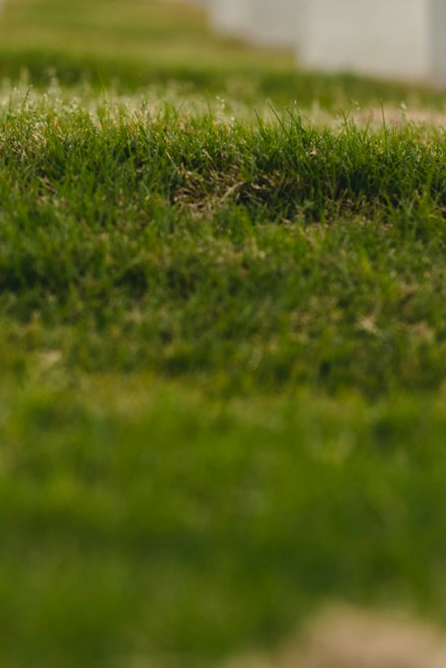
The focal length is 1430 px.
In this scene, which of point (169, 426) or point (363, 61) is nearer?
point (169, 426)

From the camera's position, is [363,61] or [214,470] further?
[363,61]

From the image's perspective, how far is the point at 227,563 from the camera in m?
2.77

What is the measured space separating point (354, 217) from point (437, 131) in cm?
80

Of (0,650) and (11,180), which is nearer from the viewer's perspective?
(0,650)

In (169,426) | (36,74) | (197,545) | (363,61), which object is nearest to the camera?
(197,545)

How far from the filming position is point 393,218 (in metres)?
4.96

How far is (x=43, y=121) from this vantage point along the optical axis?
537cm

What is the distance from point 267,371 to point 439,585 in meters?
1.34

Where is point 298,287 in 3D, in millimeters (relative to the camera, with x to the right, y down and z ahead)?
(232, -143, 4403)

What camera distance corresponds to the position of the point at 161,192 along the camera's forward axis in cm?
501

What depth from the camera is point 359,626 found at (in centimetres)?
249

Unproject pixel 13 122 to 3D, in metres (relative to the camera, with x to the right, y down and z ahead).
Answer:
(-0.79, -0.80, 5.35)

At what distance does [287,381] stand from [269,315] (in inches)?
14.1

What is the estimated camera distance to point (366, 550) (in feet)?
9.32

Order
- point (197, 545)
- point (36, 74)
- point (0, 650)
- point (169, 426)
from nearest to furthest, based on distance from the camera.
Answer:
point (0, 650)
point (197, 545)
point (169, 426)
point (36, 74)

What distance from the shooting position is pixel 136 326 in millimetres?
4146

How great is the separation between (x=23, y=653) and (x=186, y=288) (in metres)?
2.14

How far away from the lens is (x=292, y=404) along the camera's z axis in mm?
3692

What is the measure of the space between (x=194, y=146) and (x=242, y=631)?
118 inches

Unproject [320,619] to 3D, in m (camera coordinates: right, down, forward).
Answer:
(0.17, 0.50, 2.54)

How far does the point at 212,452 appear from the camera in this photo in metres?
3.27

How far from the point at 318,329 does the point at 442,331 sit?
37 cm
